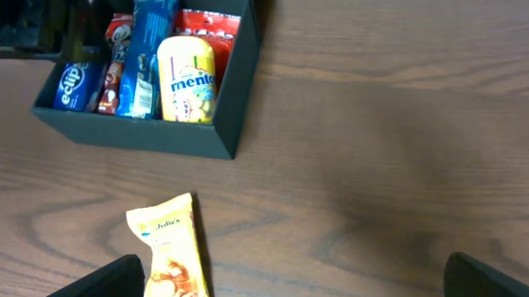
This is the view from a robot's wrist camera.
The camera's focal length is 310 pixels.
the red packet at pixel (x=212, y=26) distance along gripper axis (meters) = 0.35
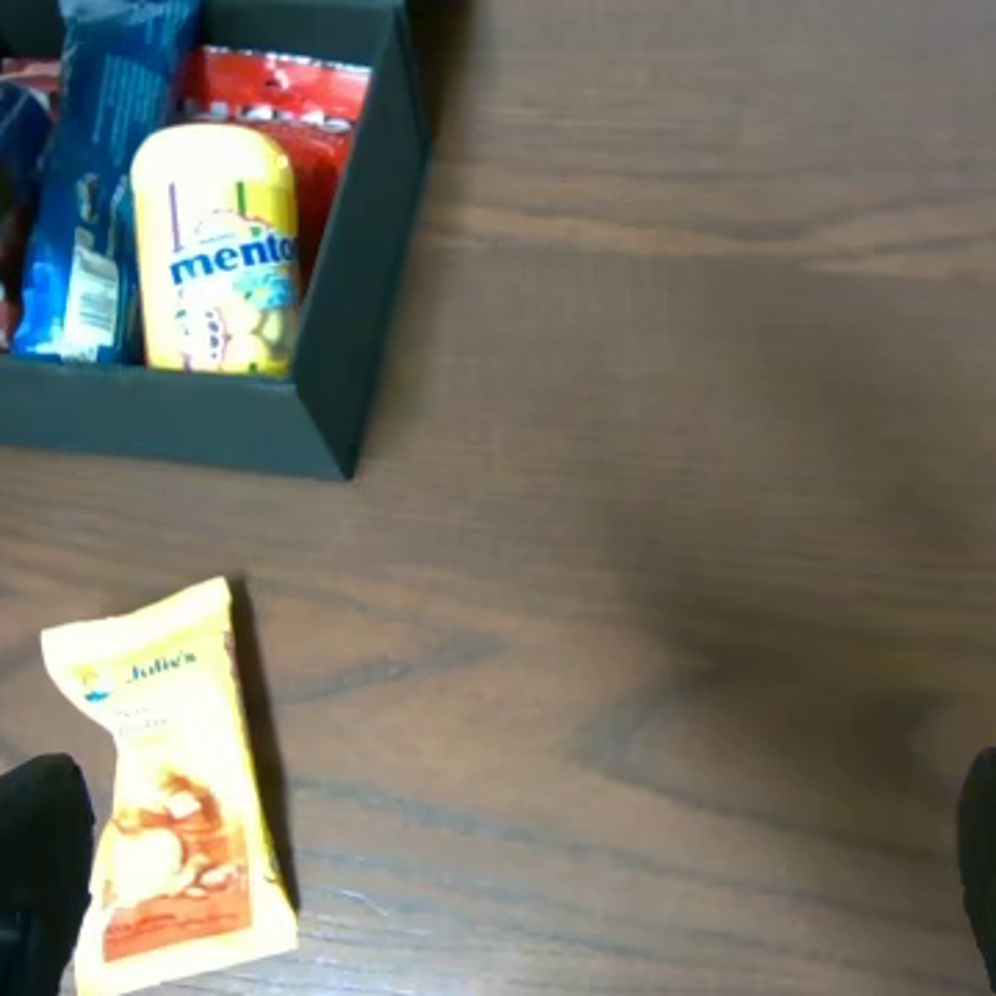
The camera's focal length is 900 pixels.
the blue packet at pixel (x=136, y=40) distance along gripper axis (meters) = 0.31
